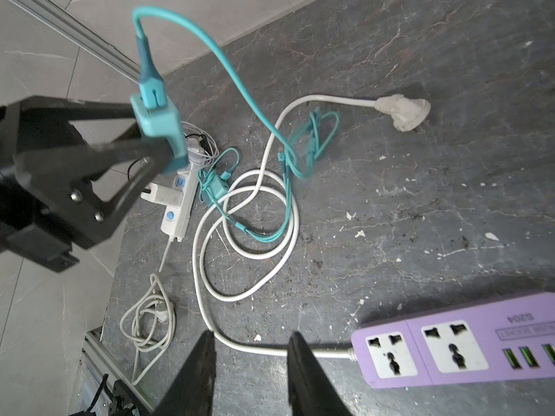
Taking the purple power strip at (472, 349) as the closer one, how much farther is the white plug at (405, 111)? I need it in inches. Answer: ~2.0 inches
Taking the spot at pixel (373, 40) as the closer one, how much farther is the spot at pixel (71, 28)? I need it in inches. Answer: ~7.4 inches
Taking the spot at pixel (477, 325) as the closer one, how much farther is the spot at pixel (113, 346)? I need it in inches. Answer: ~12.4 inches
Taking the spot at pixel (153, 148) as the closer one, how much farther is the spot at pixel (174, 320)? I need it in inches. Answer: ~10.8 inches
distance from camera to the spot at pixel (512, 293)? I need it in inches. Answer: ~8.9 inches
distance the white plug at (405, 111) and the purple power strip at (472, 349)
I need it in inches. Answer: ~8.2 inches
